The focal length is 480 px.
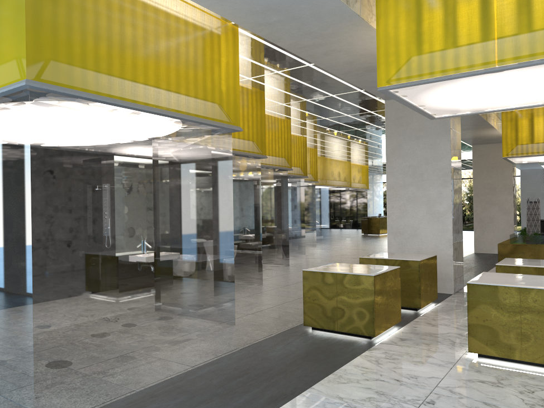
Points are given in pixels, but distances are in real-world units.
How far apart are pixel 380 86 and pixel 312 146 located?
68.9 ft

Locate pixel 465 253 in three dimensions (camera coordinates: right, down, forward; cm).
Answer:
(919, 245, 2643)

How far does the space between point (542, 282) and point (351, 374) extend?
328 cm

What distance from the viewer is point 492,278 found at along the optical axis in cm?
862

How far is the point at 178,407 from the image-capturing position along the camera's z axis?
543 cm

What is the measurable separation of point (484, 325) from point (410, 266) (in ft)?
11.5

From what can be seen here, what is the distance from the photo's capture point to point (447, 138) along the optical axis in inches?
555

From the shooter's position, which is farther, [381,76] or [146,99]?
[381,76]

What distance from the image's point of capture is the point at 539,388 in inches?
272

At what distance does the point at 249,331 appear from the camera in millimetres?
9111

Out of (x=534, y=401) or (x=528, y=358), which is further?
(x=528, y=358)

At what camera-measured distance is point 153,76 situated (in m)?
7.41

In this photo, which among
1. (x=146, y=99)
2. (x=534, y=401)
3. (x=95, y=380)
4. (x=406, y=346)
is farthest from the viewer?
(x=406, y=346)

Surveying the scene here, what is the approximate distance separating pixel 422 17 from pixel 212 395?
617cm

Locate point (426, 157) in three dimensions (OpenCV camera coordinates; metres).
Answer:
(4.04, -1.26, 14.34)

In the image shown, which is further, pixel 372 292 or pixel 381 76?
pixel 372 292

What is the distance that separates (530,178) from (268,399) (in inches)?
1804

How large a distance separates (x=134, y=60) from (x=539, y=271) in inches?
332

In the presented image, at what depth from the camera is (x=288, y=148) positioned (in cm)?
1979

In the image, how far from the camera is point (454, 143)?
14.4 m

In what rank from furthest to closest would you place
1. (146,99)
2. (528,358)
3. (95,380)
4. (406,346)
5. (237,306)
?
1. (237,306)
2. (406,346)
3. (528,358)
4. (146,99)
5. (95,380)

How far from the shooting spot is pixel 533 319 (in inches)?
304

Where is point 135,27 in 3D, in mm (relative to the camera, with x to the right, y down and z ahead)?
(-2055, -2718, 7065)
